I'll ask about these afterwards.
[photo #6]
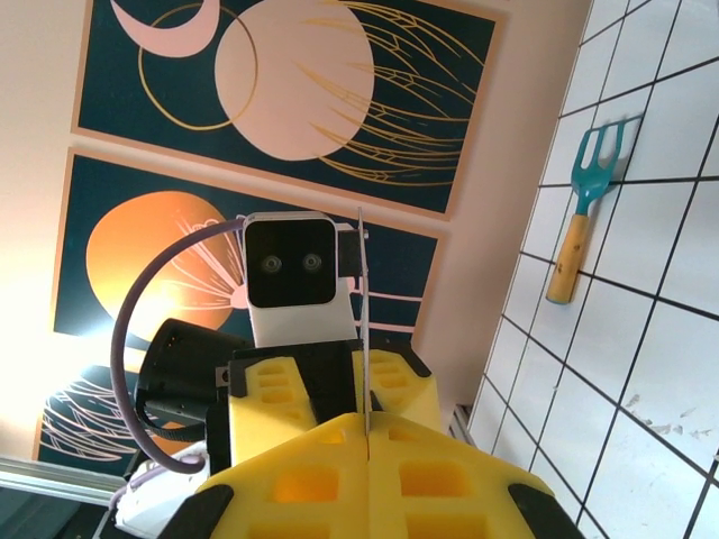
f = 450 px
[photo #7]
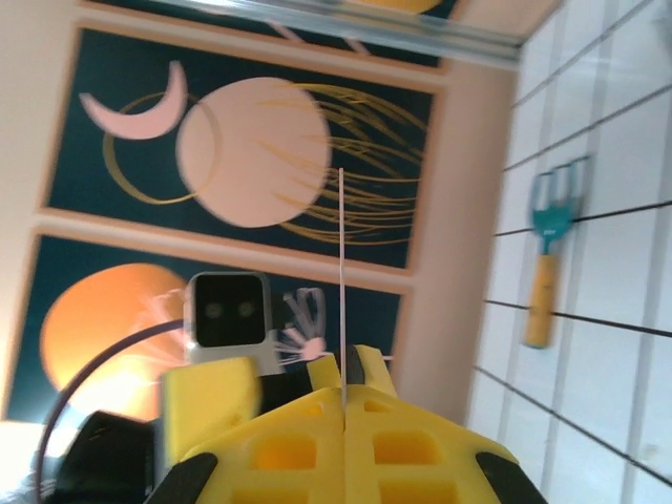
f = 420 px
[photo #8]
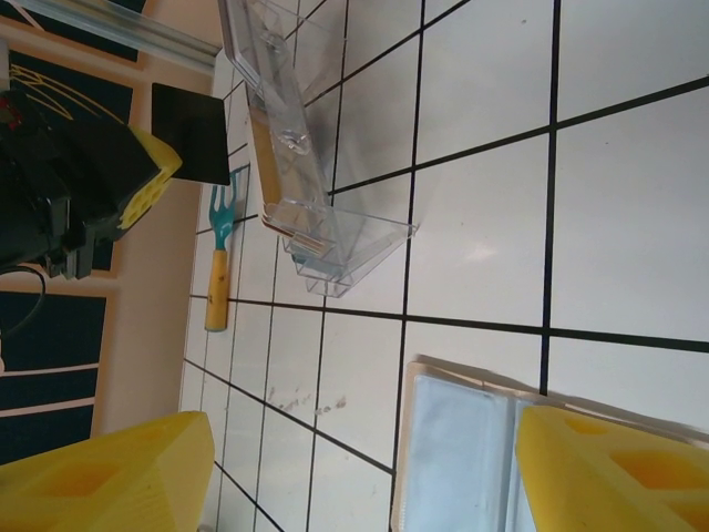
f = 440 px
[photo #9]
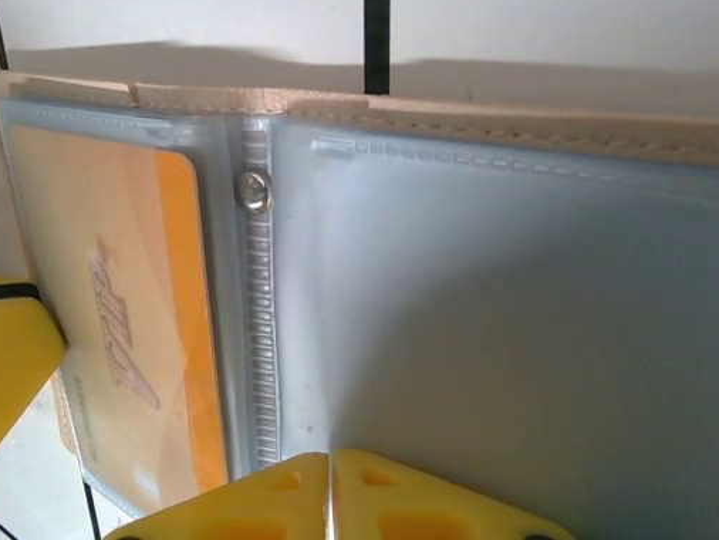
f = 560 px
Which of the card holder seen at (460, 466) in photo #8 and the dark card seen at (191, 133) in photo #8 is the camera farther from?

the dark card

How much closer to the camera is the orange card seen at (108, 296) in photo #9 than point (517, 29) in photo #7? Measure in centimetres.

56.0 centimeters

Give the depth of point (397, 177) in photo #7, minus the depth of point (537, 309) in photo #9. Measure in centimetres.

63.6 centimeters

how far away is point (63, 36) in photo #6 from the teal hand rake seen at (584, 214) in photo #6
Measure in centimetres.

approx. 78.7 centimeters

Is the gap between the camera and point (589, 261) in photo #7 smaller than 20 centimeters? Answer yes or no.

no

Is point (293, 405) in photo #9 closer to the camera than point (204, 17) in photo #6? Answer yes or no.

yes

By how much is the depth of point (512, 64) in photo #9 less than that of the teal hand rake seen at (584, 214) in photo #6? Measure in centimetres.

41.4 centimeters

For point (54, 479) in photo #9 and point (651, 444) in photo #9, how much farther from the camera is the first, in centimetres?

approx. 11.1 centimeters

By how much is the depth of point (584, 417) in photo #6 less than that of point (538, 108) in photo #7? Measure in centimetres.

12.9 centimeters

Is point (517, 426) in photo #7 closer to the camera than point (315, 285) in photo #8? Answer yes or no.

no

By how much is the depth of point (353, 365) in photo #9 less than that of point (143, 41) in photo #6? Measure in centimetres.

59.6 centimeters

